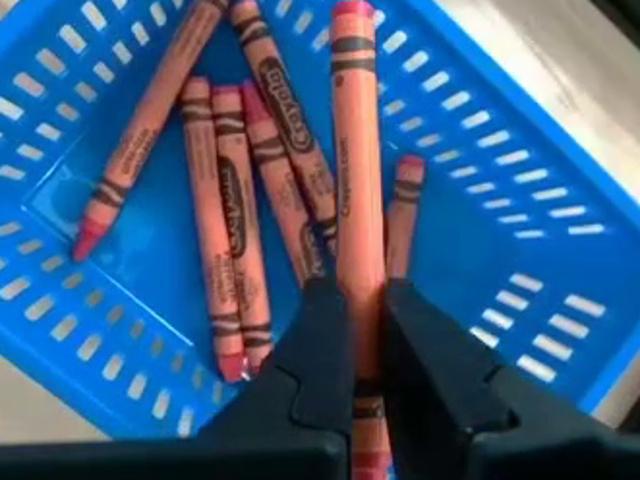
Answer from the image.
Question: From the camera's point of view, is the spot at (366, 289) more than 7 centimeters away? (yes/no)
Answer: yes

Question: So how far is the spot at (366, 289) from the spot at (225, 397)? Answer in a sentence.
Answer: I'd say 9.2 centimeters.

Question: If you stretched a string from the spot at (337, 368) straight to the spot at (521, 417), how long would it be? Answer in a sentence.
Answer: My estimate is 2.1 centimeters.

Question: What's the camera depth reading for the spot at (521, 417)? Answer in a sentence.
Answer: It's 6.4 centimeters away.

Question: I want to know how far the spot at (57, 109) is from the camera. Tell me briefly.
Answer: Looks like 15.5 centimeters.

Question: From the camera, how far is the spot at (225, 397)? Answer in a sentence.
Answer: It's about 17.8 centimeters away.

